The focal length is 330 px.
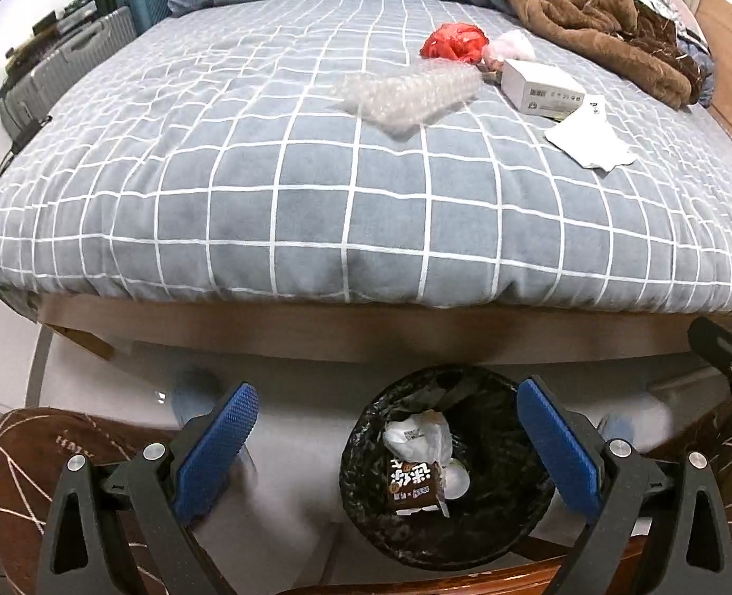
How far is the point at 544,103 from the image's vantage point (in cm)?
23.9

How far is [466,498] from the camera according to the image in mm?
472

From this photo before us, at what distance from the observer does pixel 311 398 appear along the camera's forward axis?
2.099 ft

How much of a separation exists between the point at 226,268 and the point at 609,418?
0.843m

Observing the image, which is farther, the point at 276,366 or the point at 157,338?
the point at 276,366

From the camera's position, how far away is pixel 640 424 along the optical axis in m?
0.567

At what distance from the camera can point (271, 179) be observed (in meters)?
0.195

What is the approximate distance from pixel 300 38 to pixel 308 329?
39.7 cm

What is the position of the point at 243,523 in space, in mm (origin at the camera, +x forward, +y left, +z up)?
(516, 262, -465)

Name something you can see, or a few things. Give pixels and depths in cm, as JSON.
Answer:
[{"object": "brown wrapper", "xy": [415, 485], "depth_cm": 46.8}]

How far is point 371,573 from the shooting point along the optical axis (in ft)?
1.535

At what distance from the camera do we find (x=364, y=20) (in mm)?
403

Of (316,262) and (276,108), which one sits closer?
(316,262)

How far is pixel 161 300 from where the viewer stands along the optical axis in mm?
232

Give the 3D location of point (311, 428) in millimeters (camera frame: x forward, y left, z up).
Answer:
(613, 113, -263)

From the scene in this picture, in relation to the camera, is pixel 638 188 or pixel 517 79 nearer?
pixel 638 188

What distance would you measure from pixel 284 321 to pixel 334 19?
521 mm

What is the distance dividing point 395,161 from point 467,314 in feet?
0.476
